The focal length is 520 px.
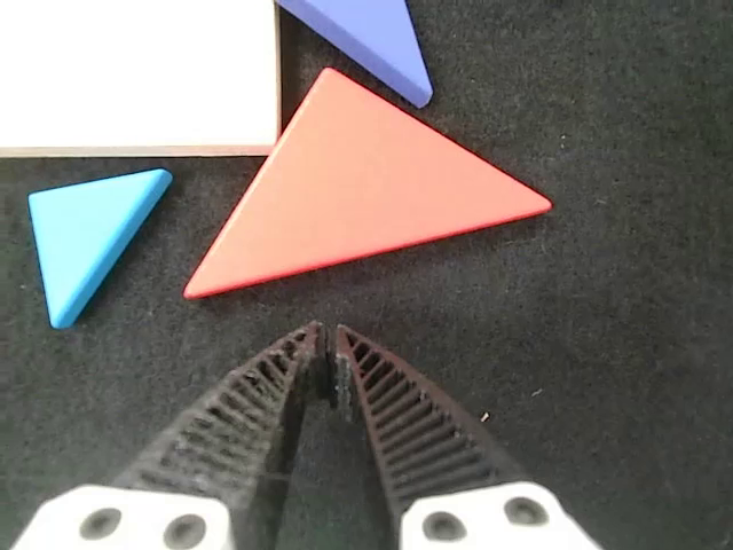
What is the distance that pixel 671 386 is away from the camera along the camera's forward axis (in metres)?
0.14

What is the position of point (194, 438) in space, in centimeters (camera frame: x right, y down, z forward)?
(-2.8, 2.9, 9.0)

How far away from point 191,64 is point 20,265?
0.07 metres

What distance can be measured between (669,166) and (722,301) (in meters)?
0.04

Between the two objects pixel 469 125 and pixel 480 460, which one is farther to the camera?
pixel 469 125

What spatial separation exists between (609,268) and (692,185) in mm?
32

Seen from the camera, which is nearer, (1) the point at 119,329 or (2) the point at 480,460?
(2) the point at 480,460

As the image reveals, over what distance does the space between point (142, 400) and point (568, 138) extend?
13.1cm

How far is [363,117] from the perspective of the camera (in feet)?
0.43

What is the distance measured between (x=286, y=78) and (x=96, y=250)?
0.217ft

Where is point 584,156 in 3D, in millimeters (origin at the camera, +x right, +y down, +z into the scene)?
(61, -30, 141)

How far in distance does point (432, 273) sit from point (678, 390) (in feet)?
0.23

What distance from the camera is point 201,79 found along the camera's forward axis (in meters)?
0.14

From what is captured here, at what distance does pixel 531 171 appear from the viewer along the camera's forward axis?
0.14 metres

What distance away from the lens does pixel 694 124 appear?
142 mm

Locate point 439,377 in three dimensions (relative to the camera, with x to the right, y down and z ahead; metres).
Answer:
(0.021, 0.029, 0.135)

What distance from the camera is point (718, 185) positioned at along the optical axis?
14.0 cm

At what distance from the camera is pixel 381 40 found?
13.2 centimetres

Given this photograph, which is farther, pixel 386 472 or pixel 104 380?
pixel 104 380

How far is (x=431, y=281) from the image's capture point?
0.449 feet

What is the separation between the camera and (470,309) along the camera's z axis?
136 millimetres
